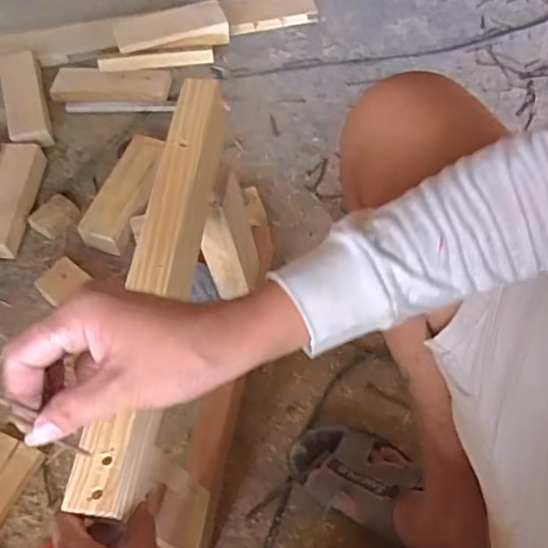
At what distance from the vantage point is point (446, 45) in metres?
1.134

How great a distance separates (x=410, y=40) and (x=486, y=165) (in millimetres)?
879

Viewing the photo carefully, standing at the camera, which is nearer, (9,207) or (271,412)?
(271,412)

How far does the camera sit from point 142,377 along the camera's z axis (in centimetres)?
31.2

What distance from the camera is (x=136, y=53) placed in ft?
3.515

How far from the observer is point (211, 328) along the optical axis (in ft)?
1.067

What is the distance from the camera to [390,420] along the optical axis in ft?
2.429

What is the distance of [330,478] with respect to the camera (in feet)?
2.169

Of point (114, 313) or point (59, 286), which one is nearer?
point (114, 313)

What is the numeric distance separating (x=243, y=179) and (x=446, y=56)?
1.523ft

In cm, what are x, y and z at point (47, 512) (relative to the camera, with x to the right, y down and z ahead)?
(-26.6, 28.5, 69.7)

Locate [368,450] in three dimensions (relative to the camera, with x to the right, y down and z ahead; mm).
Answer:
(116, 215, 693)

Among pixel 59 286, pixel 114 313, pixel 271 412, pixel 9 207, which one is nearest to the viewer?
pixel 114 313

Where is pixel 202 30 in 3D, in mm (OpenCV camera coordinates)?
(-120, -420, 1085)

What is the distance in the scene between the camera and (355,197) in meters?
0.500

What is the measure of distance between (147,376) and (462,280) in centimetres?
19.4

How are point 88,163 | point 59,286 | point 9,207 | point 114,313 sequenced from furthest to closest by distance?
point 88,163 → point 9,207 → point 59,286 → point 114,313

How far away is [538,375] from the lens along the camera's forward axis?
1.364 feet

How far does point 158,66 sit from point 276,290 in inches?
32.87

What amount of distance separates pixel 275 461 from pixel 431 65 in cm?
77.6

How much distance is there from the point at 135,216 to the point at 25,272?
0.182 m

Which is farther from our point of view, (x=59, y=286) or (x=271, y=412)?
(x=59, y=286)

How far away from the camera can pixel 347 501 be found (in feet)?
2.083
